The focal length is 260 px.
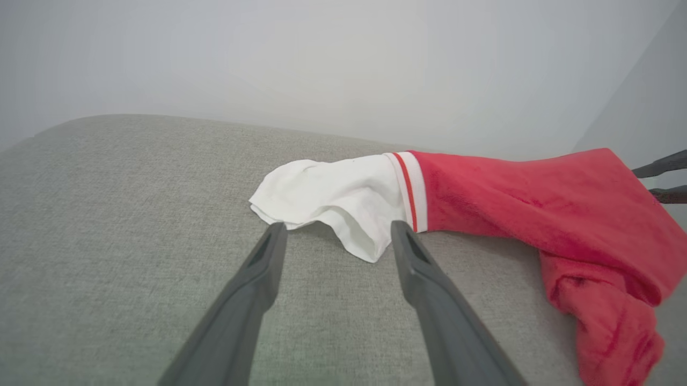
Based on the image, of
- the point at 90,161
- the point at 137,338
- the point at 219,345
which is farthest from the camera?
the point at 90,161

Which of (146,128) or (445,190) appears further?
(146,128)

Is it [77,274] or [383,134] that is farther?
[383,134]

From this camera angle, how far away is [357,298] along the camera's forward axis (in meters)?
0.166

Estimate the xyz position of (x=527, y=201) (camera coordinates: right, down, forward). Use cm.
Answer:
(15.1, 1.3, 21.1)

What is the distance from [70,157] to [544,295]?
0.426 metres

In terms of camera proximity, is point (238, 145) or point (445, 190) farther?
point (238, 145)

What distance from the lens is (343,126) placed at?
0.539 m

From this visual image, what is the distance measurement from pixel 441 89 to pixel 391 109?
0.103 metres

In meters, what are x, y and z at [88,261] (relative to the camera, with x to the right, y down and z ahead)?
(-0.158, 0.049, 0.162)

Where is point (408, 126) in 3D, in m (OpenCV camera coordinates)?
(0.142, -0.122, 0.555)

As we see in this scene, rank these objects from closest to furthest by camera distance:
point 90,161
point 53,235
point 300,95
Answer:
point 53,235
point 90,161
point 300,95

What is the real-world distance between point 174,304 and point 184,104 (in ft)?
1.445

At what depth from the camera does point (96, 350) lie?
0.415 ft

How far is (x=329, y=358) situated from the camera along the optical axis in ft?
0.457

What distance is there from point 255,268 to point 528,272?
0.706 feet

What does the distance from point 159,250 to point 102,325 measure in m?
0.050

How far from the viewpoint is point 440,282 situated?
0.074 meters

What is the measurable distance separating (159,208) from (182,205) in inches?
0.63

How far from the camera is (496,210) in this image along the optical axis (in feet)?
0.632

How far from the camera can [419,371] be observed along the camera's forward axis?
140 mm

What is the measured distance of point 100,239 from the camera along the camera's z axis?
0.576ft

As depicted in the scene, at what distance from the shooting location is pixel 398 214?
0.665 ft
